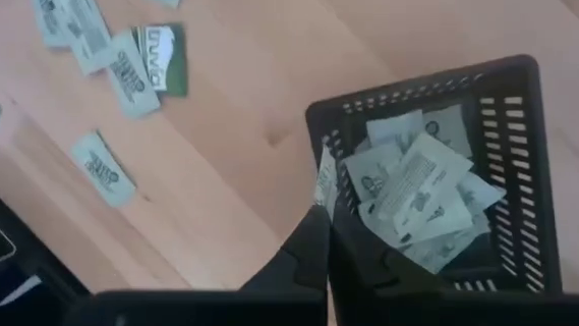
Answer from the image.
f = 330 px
I'm trying to tell which is farther from the camera, the small black slotted plastic tray @ column 517, row 183 or the spot at pixel column 311, row 151.
The spot at pixel column 311, row 151.
The spot at pixel column 394, row 228 is less than 100mm from camera, true? Write 1 for yes and 0 for no.
0
Which object lies further away from the lens, the spot at pixel column 486, row 273 or the spot at pixel column 372, row 96?
The spot at pixel column 486, row 273.
Which of these two is further from the camera: the spot at pixel column 119, row 168, the spot at pixel column 310, row 126?
The spot at pixel column 119, row 168.
If I drew a straight line from the spot at pixel column 394, row 228 to the spot at pixel column 310, row 126, how long would it be, in mm?
87mm.
Estimate the distance between the camera and the spot at pixel column 103, row 55. [mm]
259mm.
